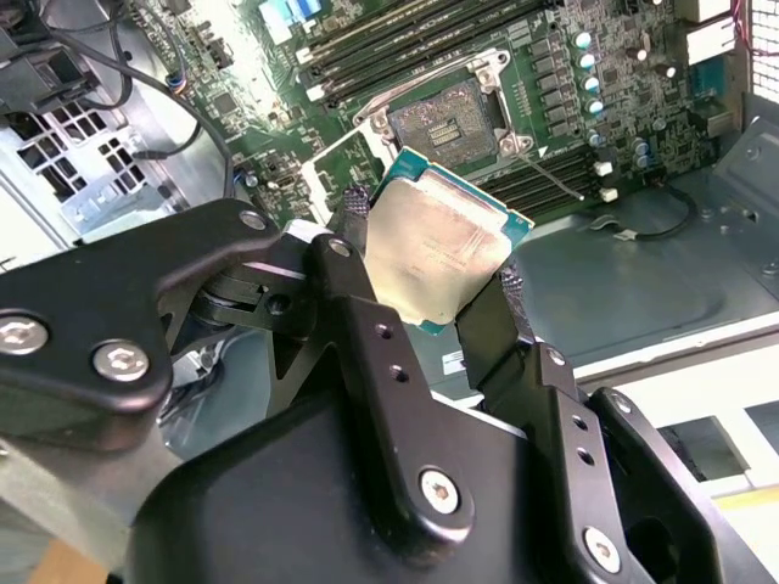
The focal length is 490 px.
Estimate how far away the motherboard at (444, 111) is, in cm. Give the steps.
Physical size ≈ 32.2 cm
Opposite edges: (202, 111), (728, 111)
Size in the image = 728 − 202 = 526 px
Distance = focal length × physical size / size in the image = 490 × 32.2 / 526 = 30.0 cm
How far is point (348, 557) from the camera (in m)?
0.057
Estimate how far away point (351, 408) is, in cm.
7.7
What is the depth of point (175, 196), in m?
0.356
